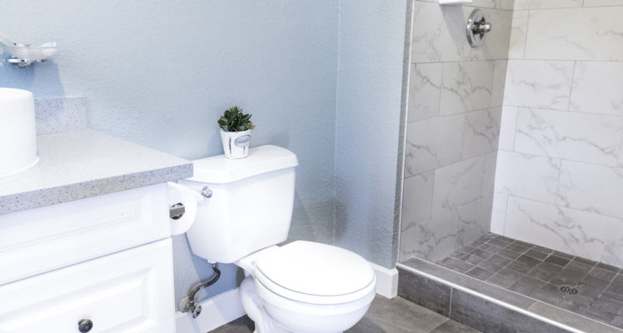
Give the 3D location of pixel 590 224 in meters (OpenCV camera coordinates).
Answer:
(1.40, 0.29, 2.56)

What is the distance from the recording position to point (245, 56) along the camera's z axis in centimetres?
196

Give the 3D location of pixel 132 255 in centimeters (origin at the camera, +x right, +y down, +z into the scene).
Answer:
(-41, 20, 116)

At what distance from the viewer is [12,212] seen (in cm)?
97

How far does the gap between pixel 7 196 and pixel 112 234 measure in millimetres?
239

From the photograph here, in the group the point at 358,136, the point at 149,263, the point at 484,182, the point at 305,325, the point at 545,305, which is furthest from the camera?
the point at 484,182

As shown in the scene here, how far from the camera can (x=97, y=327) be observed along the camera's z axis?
1150mm

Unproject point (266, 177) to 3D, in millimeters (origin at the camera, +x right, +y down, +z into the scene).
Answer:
(-160, 40, 1837)

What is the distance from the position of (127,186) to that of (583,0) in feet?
7.53

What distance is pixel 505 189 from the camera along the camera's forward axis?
2.83m

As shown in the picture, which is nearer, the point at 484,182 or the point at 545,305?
the point at 545,305

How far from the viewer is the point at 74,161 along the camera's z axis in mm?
1191

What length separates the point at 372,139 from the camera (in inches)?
88.4

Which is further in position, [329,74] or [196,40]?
[329,74]

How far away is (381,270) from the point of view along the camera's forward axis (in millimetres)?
2336

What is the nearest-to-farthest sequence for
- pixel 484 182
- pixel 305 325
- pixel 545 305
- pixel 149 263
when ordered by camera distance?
pixel 149 263, pixel 305 325, pixel 545 305, pixel 484 182

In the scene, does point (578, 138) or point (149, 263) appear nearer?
point (149, 263)

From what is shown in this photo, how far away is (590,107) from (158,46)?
201 cm

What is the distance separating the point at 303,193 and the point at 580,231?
4.74ft

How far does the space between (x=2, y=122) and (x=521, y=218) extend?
2.52m

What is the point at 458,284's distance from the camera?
213 cm

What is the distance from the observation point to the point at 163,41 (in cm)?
173

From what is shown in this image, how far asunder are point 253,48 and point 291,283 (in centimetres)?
92
